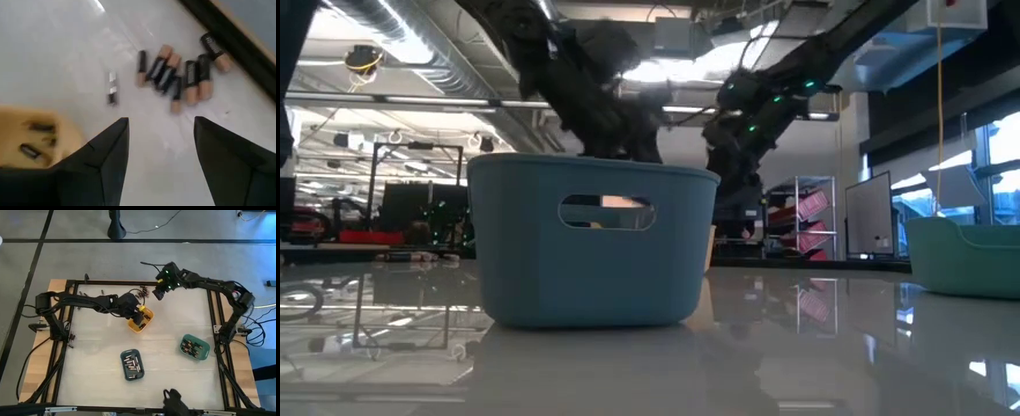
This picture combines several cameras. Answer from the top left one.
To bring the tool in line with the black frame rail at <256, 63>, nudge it right.
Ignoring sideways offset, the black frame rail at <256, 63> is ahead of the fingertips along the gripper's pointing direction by 10.8 centimetres.
